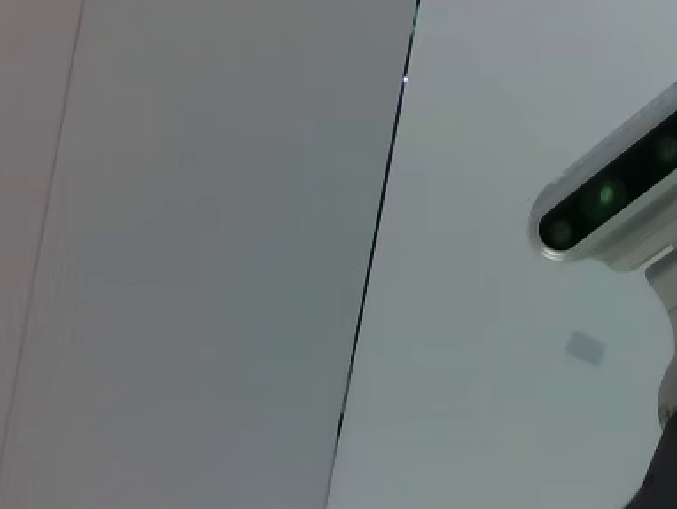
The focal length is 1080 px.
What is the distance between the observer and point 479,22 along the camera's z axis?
95.0 centimetres

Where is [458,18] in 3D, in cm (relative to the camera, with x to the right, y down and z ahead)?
(10.5, -20.7, 95.9)

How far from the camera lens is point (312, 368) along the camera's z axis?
2.915ft

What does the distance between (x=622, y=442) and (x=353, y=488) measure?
0.789ft

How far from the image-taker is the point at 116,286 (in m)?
0.646

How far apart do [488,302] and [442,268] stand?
52 mm

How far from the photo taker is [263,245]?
791 mm

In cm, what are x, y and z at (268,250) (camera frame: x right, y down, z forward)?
(-5.1, -0.2, 79.9)

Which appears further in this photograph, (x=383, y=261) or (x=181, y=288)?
(x=383, y=261)

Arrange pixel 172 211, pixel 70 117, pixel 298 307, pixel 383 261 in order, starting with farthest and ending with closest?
pixel 383 261, pixel 298 307, pixel 172 211, pixel 70 117

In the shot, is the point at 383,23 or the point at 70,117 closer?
the point at 70,117

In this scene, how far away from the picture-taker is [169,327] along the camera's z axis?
0.698 metres

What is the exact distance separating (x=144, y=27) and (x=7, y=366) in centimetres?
20.9

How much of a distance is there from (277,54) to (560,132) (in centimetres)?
26.6

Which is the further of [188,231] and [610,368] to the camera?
[610,368]

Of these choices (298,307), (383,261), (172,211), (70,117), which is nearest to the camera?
(70,117)

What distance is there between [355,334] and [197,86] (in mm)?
332

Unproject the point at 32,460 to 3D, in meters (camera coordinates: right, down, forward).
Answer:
(-0.166, 0.113, 0.600)

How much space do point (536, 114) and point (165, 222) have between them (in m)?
0.374

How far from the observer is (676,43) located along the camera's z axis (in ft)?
2.872

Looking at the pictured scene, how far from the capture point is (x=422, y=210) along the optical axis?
3.110 ft

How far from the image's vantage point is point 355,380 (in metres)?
0.954

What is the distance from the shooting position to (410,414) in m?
0.928
